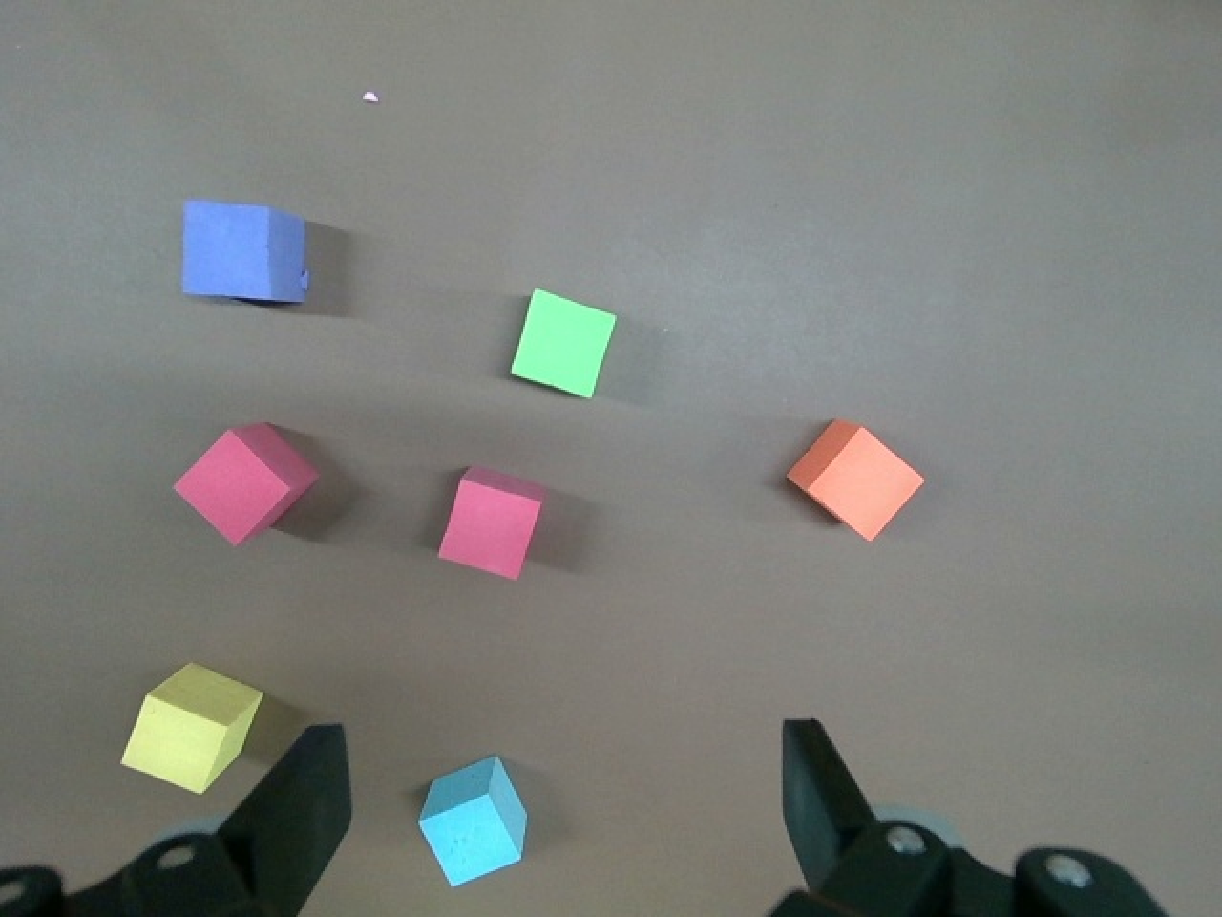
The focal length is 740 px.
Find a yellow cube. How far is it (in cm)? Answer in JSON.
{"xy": [193, 725], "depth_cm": 53.6}
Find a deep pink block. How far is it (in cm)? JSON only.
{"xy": [249, 478], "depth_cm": 51.3}
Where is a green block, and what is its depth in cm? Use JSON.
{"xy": [566, 335], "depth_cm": 50.1}
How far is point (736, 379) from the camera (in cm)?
56.7
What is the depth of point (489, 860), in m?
0.560
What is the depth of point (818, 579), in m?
0.591
